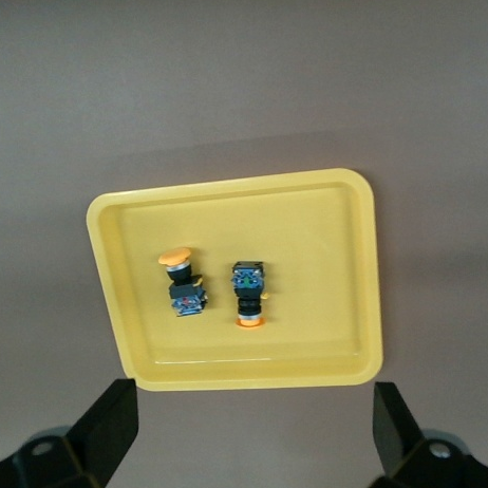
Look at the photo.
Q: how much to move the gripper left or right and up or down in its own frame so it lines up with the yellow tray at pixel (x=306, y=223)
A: right by 37 mm, then up by 46 mm
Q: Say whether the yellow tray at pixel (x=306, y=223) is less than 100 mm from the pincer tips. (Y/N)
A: N
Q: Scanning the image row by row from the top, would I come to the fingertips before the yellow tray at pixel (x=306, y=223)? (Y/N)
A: N
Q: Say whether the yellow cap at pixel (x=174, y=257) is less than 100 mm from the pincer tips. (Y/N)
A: N
